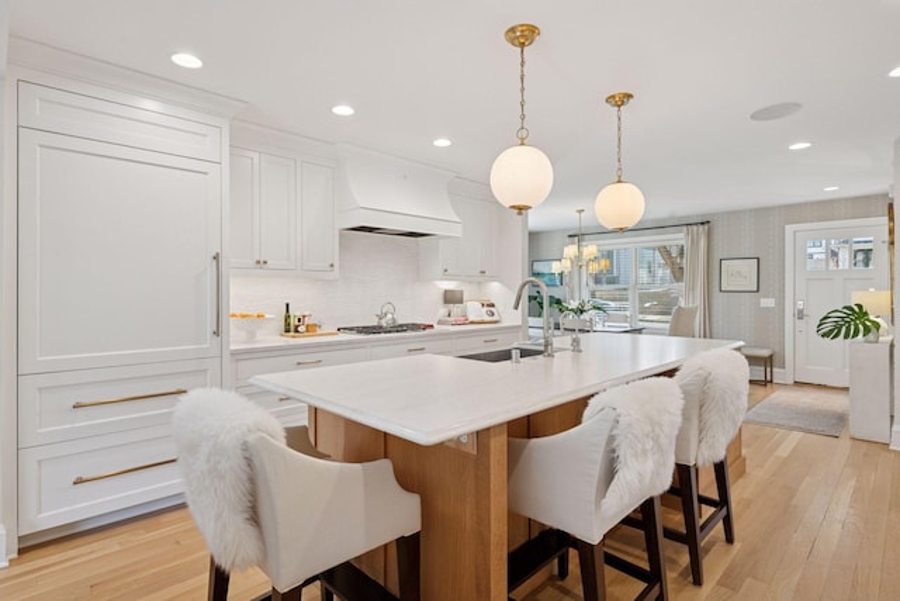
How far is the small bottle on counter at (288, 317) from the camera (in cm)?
365.2
